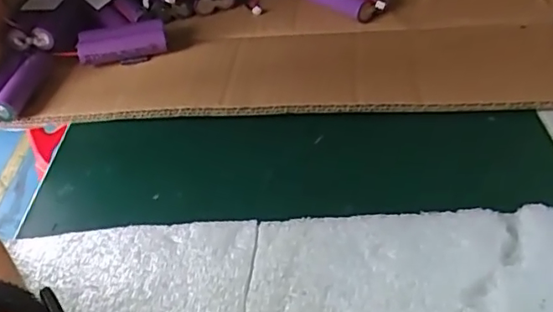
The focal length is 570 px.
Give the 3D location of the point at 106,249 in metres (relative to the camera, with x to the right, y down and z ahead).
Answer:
(-0.085, 0.047, 0.280)

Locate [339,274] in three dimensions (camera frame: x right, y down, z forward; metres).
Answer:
(0.028, 0.053, 0.254)

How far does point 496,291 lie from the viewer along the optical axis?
0.241 m

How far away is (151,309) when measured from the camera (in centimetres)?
24.9

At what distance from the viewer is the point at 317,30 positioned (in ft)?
1.453

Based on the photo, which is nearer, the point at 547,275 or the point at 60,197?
the point at 547,275

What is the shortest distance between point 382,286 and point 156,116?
199 millimetres

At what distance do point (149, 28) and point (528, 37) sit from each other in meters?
0.278

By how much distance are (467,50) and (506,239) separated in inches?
7.86

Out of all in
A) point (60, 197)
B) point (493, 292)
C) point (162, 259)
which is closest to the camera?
point (493, 292)

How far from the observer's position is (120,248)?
0.280 m

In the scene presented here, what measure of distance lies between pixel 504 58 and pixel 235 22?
208 mm

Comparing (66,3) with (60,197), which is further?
(66,3)

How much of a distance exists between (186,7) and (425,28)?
0.193 meters

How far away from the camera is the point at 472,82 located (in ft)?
1.367

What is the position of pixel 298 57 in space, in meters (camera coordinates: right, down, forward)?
(0.016, -0.072, 0.418)

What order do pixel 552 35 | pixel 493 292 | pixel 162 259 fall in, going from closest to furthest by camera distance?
pixel 493 292
pixel 162 259
pixel 552 35

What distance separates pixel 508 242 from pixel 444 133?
0.105 metres

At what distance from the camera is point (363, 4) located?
0.432m

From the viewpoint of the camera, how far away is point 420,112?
358mm

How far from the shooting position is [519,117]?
34.9 cm

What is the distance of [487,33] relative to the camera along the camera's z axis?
42.1cm
